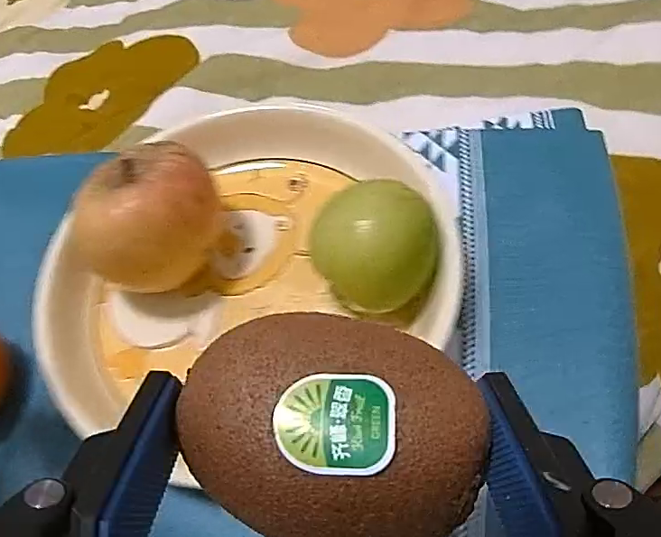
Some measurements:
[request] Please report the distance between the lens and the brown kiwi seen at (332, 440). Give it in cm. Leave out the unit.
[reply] 8.9
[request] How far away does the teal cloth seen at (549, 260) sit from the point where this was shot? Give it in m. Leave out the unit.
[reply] 0.250
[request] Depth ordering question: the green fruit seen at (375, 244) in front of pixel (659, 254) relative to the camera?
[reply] Yes
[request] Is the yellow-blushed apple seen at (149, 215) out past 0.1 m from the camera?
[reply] Yes
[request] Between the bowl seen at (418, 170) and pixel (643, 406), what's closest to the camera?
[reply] bowl seen at (418, 170)
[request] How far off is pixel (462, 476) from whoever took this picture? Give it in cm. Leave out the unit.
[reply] 9.2
